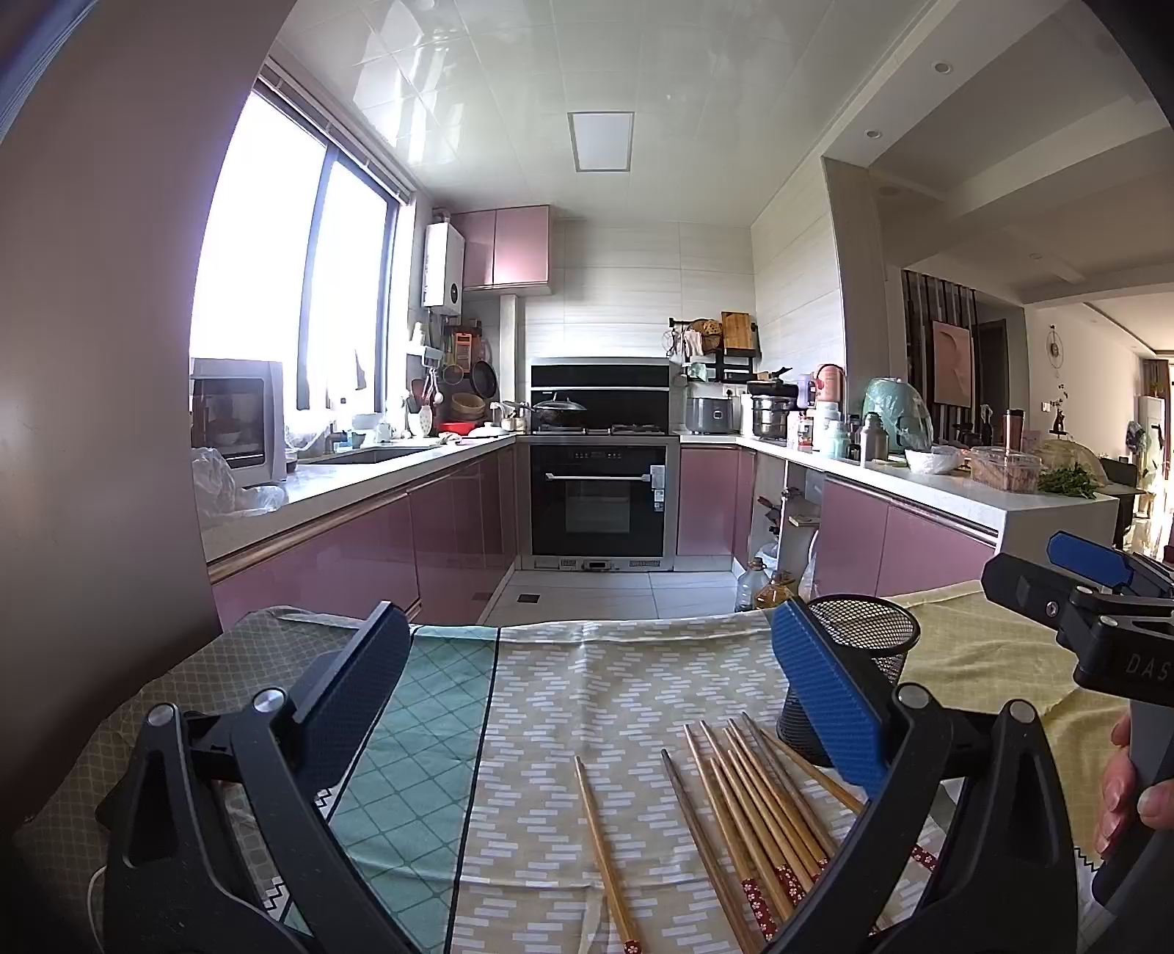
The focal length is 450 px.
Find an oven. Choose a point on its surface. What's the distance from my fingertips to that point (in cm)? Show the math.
Where the fingertips would meet: at (589, 593), depth ≈ 13.1 cm
Oven: at (601, 501), depth ≈ 254.7 cm
Forward = object depth - fingertip depth = 254.7 - 13.1 = 241.6 cm
Right of the fingertips ≈ 6.4 cm
Down from the fingertips ≈ 11.3 cm
Straight-line distance = √(forward² + right² + down²) = √(241.6² + 6.4² + 11.3²) = 241.9 cm
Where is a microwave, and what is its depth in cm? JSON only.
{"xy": [238, 419], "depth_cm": 64.8}
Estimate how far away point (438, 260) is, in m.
2.33
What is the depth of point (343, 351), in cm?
136.2
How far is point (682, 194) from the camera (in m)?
2.37
